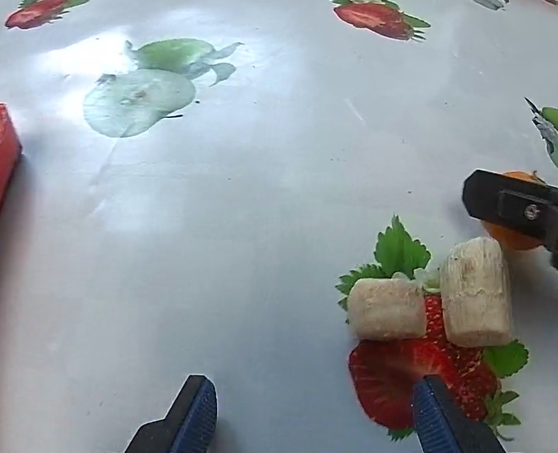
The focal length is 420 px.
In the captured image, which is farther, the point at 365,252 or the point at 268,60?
the point at 268,60

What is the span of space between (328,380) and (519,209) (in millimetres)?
88

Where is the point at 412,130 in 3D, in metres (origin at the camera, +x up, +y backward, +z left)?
(0.051, -0.208, -0.068)

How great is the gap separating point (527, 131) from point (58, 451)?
28.7cm

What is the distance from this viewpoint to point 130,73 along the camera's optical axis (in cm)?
21.9

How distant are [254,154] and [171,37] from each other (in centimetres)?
12.1

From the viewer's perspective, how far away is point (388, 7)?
301mm

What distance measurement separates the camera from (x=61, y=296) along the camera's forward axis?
0.140m

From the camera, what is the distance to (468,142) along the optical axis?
0.685 feet

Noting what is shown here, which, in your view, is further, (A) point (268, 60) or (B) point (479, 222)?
(A) point (268, 60)

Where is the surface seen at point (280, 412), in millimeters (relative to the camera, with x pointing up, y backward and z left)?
(-58, -124, 0)

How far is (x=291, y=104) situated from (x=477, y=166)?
0.100m

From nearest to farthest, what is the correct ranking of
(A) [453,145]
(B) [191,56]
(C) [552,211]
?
(C) [552,211], (A) [453,145], (B) [191,56]

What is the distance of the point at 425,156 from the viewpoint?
0.197 m

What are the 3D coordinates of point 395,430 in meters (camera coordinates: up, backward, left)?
(-0.066, -0.122, -0.037)

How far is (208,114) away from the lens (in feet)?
0.657

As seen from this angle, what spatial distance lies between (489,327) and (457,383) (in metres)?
0.026

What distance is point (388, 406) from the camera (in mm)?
127

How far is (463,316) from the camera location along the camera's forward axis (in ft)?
0.422

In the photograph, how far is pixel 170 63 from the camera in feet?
0.739

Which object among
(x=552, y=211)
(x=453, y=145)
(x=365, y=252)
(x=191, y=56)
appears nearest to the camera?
(x=552, y=211)

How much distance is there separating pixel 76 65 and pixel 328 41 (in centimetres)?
15.8

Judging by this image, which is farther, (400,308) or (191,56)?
(191,56)
